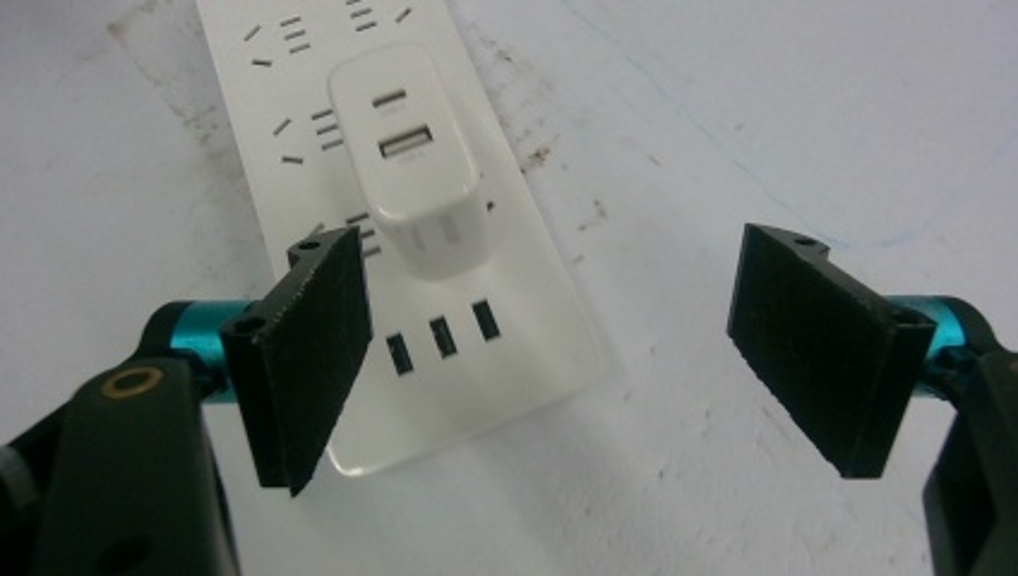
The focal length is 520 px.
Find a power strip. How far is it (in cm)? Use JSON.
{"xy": [481, 351], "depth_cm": 15.7}
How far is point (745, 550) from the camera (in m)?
0.169
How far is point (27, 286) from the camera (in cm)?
19.5
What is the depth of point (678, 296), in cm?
19.2
